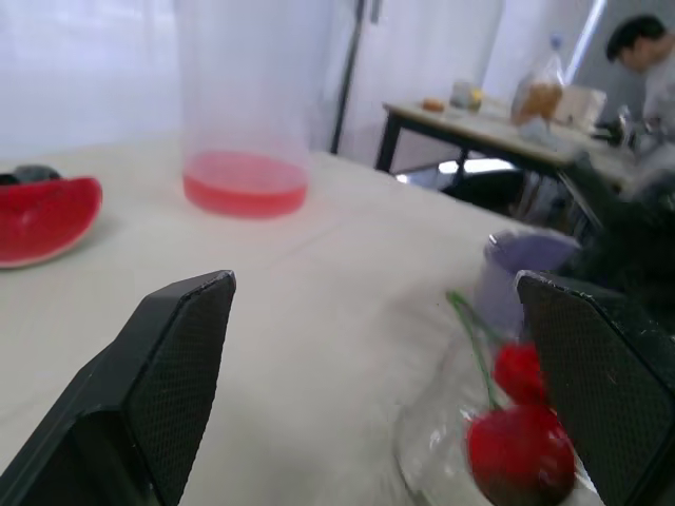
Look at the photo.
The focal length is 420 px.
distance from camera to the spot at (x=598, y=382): 0.070 metres
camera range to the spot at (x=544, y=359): 0.089 metres
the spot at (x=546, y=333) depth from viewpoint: 0.088 metres
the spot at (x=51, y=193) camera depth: 0.359 metres
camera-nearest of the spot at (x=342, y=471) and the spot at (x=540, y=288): the spot at (x=540, y=288)
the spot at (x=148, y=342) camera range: 0.063 metres
